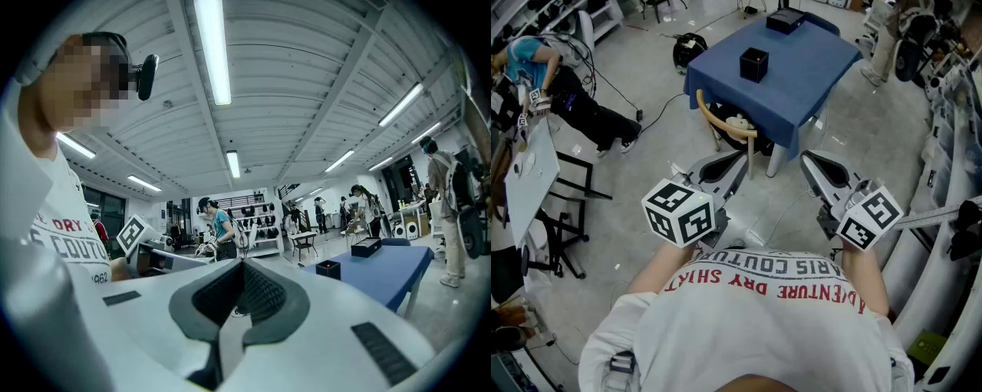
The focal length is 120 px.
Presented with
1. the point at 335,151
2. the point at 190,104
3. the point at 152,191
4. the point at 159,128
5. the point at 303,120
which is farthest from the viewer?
the point at 152,191

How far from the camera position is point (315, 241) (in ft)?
12.62

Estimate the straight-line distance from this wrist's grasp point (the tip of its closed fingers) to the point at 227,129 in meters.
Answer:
2.20

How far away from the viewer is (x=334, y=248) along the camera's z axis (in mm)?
2737

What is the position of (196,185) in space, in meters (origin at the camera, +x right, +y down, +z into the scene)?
(-1.701, -0.449, 3.742)

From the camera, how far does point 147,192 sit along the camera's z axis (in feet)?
10.84

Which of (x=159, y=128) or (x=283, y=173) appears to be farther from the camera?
(x=283, y=173)

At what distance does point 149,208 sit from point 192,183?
205.3 centimetres

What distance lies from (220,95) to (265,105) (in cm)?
85.3

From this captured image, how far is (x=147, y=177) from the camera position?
2.45m

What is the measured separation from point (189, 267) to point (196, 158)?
269.2 centimetres

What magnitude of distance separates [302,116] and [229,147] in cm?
157.6

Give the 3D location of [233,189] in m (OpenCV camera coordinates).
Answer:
(-0.450, -0.339, 4.172)

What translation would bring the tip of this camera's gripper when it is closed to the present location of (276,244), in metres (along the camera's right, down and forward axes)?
(1.114, 1.610, 3.846)

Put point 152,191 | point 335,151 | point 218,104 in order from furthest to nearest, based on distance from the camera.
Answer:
1. point 152,191
2. point 335,151
3. point 218,104

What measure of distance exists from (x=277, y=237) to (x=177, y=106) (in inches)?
162.18

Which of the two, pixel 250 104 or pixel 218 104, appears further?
pixel 250 104

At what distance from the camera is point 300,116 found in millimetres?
1722

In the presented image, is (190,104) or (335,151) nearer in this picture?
(190,104)

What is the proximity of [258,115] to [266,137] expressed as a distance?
596mm

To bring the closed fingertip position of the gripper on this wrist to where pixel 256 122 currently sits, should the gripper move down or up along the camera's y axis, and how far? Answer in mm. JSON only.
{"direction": "up", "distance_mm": 1390}

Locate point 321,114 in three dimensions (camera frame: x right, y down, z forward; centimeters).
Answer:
(131.6, -146.9, 152.8)

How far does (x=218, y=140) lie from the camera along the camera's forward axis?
1.82 metres

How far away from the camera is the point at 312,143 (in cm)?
248.9

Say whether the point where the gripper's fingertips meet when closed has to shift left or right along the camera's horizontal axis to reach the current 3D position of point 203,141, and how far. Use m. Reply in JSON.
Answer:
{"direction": "left", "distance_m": 0.792}

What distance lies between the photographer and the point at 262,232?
3662 mm

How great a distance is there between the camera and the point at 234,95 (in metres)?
1.27
